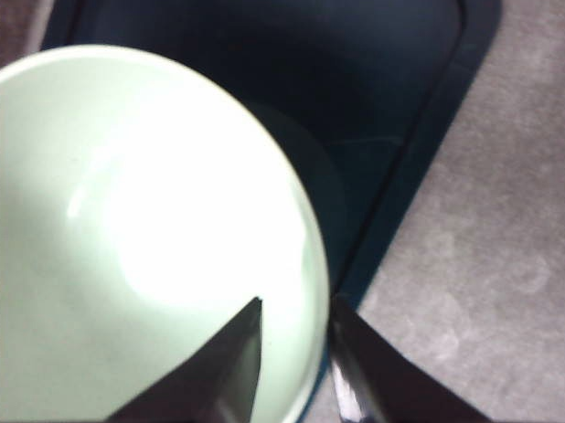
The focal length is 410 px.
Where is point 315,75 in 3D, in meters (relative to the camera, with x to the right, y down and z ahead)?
(0.013, -0.052, 0.157)

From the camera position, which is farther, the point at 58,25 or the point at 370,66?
the point at 58,25

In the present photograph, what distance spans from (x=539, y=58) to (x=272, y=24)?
9.7cm

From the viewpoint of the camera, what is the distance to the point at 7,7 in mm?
180

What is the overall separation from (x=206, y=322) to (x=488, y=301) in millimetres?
111

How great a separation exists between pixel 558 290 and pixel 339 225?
0.08 metres

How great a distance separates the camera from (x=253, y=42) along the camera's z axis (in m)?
0.16

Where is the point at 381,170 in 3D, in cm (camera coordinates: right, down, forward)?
(3.8, -1.6, 15.6)

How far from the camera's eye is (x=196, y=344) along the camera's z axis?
0.17 metres

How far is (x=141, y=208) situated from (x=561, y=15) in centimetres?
17.1

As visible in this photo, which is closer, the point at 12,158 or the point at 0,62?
the point at 12,158

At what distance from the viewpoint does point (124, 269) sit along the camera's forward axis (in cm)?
17.6

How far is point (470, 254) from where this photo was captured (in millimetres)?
156

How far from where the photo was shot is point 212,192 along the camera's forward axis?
0.16 meters

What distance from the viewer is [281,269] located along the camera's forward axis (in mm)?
147

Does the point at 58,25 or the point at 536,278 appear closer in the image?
the point at 536,278

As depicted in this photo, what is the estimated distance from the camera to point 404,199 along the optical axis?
0.15 m

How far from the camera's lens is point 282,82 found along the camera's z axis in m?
0.16

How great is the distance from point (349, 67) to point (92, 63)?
0.09m

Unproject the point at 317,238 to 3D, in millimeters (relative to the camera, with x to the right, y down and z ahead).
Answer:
(9, 7, 105)

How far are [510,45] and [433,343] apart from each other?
115 mm
